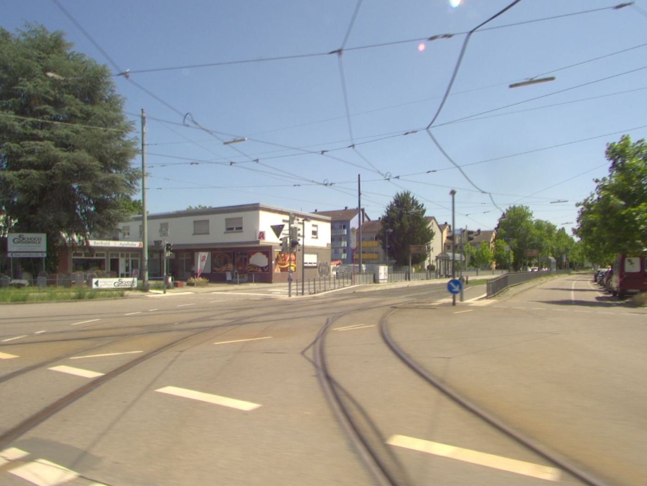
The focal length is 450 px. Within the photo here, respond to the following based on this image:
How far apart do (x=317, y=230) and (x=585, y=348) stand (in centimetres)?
4203

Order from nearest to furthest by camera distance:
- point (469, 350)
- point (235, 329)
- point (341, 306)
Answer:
point (469, 350), point (235, 329), point (341, 306)

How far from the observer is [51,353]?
7771 millimetres

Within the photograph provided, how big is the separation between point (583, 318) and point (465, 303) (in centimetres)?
572

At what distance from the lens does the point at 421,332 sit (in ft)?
36.6

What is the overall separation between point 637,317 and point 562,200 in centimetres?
3680

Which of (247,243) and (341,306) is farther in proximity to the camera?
(247,243)

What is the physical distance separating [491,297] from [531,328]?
1129 centimetres

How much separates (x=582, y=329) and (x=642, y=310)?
925cm

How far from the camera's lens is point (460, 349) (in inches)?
342

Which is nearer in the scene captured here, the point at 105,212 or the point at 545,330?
the point at 545,330

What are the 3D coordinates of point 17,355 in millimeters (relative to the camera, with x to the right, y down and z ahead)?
(-5200, 1836, 7379)

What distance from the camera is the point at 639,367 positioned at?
733 cm

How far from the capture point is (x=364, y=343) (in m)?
9.25

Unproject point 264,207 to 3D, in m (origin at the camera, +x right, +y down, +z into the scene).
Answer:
(-5.47, -3.12, 41.58)

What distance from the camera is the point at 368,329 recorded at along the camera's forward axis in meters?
11.6

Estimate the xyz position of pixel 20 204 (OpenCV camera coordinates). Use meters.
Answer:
(-22.03, -2.69, 32.04)

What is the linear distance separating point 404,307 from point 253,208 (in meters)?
25.4

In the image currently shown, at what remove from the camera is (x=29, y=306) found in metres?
18.2

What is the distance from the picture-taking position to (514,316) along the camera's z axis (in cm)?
1487

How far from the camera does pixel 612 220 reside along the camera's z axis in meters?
20.3

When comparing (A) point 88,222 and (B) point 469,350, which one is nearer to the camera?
(B) point 469,350

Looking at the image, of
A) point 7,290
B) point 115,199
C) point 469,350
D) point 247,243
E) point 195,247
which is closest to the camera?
point 469,350
